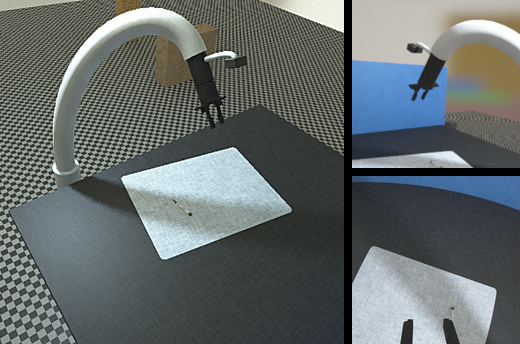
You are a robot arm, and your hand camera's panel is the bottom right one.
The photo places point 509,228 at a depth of 25.2 inches.
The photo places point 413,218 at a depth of 22.1 inches.
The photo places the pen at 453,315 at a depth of 16.8 inches.
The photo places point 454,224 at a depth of 23.0 inches.
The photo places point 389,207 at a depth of 22.4 inches.
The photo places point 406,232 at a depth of 20.8 inches.
